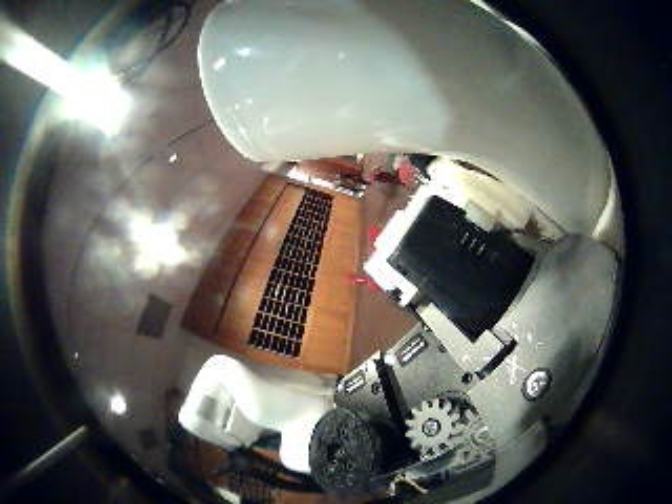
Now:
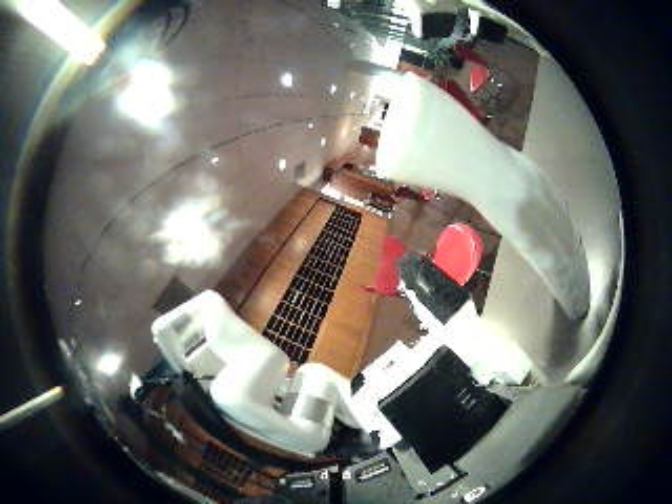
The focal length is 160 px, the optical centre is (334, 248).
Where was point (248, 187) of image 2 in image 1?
[212, 181]
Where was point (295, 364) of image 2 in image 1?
[289, 358]
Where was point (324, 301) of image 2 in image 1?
[306, 290]
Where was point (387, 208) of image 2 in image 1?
[358, 188]
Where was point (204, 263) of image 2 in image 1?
[179, 272]
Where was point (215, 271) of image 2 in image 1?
[190, 279]
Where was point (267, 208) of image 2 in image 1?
[234, 201]
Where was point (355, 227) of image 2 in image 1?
[328, 210]
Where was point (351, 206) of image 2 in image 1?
[320, 188]
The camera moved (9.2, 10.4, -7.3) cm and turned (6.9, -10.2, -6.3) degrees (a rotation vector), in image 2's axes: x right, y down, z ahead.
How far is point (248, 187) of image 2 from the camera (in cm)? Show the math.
In image 1: (212, 181)
Lens distortion: too large to triangulate
Depth ≈ 263.4 cm
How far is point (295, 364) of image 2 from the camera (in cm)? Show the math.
In image 1: (289, 358)
Lens distortion: too large to triangulate
Depth ≈ 236.9 cm
